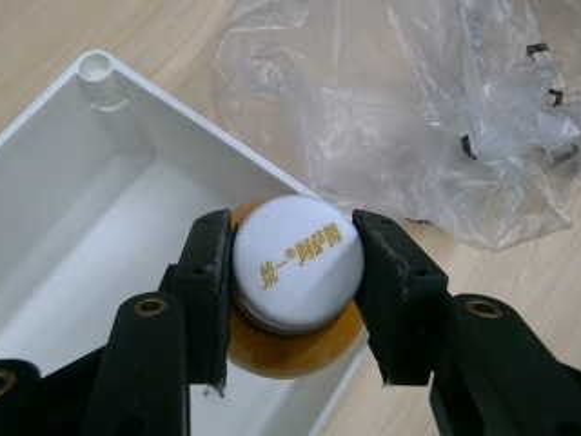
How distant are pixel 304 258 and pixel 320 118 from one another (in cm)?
15.0

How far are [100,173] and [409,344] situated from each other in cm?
23.3

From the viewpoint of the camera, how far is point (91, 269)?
0.237m

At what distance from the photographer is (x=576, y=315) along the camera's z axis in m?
0.266

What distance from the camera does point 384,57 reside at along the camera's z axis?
0.207m

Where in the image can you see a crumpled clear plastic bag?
[436,109]

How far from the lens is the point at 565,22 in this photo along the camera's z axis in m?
0.331

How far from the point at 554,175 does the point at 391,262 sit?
0.634 feet

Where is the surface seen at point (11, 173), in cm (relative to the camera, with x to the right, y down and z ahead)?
(-14.2, -2.3, 18.8)

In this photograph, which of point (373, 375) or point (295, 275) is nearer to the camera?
point (295, 275)

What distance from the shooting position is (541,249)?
27.7cm

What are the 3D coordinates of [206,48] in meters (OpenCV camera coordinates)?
(-0.064, -0.129, 0.292)

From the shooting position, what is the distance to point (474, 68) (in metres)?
0.196

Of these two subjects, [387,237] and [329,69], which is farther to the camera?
[329,69]

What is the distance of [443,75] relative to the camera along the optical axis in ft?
0.652

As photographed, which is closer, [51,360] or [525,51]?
[51,360]

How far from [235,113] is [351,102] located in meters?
0.072

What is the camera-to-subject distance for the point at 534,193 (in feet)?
0.699

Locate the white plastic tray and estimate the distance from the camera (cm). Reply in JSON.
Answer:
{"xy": [9, 255], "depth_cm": 21.8}

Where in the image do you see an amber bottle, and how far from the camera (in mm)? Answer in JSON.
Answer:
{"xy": [285, 356], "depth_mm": 101}
